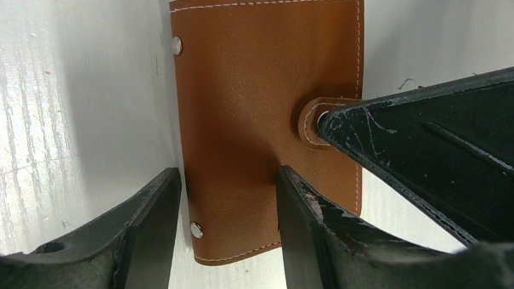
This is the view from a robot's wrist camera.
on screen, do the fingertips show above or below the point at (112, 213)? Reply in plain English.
The fingertips appear above the point at (112, 213) in the image.
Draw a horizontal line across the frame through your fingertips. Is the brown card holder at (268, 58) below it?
No.
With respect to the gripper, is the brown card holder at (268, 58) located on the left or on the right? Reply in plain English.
That's right.
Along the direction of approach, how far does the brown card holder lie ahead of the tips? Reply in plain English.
That'd be 1.1 inches.
